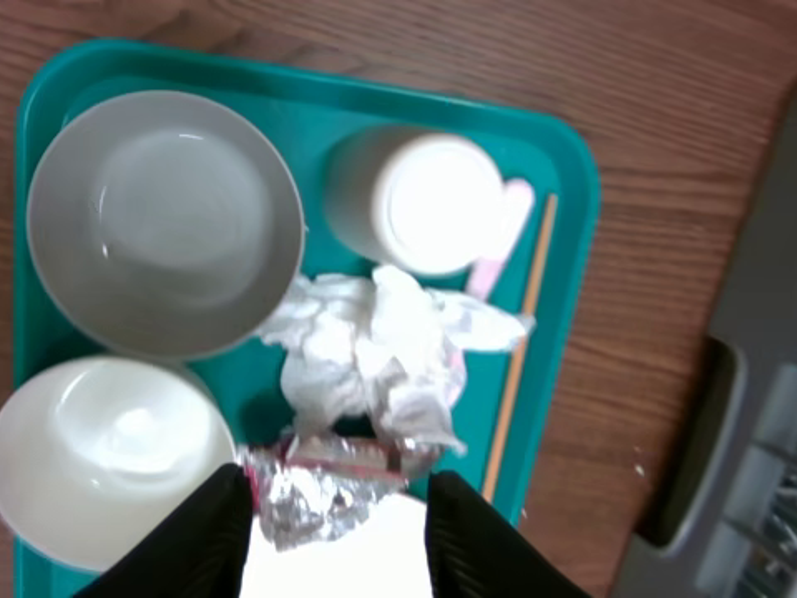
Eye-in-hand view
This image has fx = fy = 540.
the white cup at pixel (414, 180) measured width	54 millimeters
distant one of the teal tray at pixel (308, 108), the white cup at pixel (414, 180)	The teal tray
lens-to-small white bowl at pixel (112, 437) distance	307 millimeters
